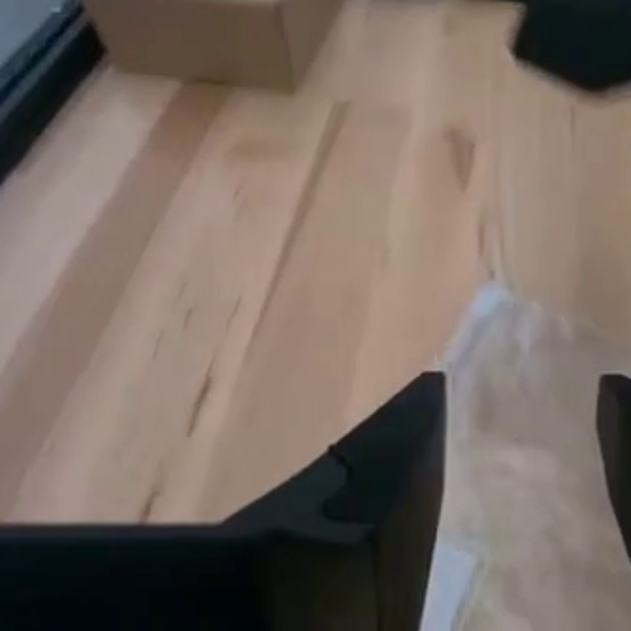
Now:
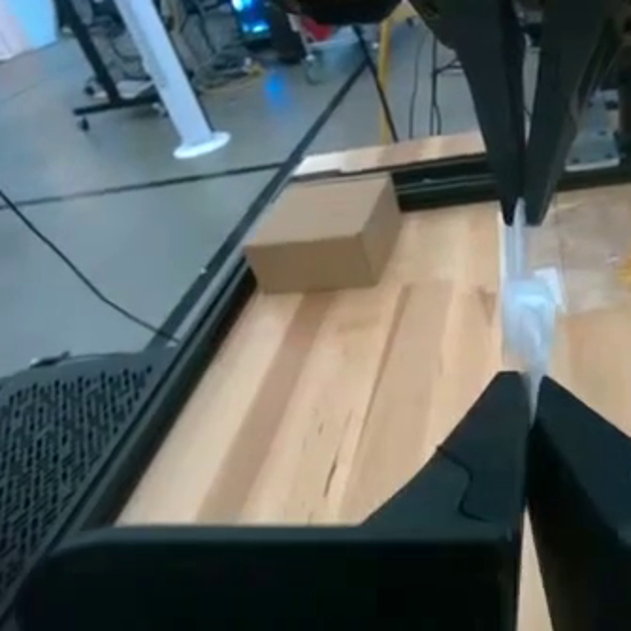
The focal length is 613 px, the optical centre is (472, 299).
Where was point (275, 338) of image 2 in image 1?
[129, 145]
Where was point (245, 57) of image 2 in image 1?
out of view
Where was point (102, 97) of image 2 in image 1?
out of view
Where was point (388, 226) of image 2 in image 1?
[323, 3]
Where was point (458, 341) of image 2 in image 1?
[415, 209]
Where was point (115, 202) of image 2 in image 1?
out of view
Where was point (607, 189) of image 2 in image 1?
out of view
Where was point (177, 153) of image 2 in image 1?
out of view
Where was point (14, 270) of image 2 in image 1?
out of view
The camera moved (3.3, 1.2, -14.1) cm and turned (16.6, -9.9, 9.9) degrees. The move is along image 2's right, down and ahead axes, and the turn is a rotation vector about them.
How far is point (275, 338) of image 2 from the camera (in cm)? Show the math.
In image 1: (129, 145)
Lens distortion: small
Without the rotation = (129, 145) rotated by (-16.6, 9.9, -9.9) degrees = (257, 377)
Shift in y = 377 - 338 = 39 px
Pixels from centre = 377 - 299 = 78 px
Depth = (focal length · move down - pixels from centre · move ahead) / shift = (613 · 1.2 - 78 · (-14.1)) / 39 = (735.6 - (-1099.8)) / 39 = 1835.4 / 39 = 47.1 cm
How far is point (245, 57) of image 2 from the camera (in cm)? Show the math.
In image 1: out of view, so can't triangulate
Depth by eye ≈ 414.5 cm
